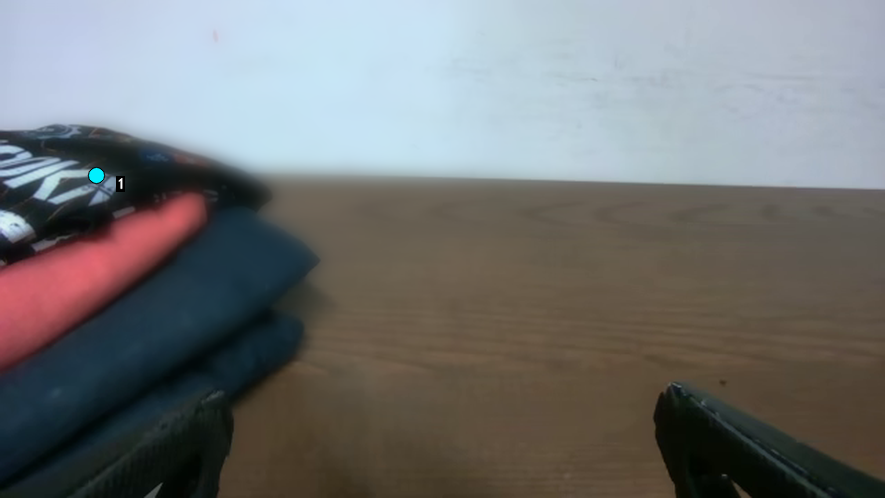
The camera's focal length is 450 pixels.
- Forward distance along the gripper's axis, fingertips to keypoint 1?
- Ignoring sideways offset, keypoint 1 is ahead of the fingertips along the tool axis by 15.2 cm.
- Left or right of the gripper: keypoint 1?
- Keypoint 1 lies to the gripper's left.
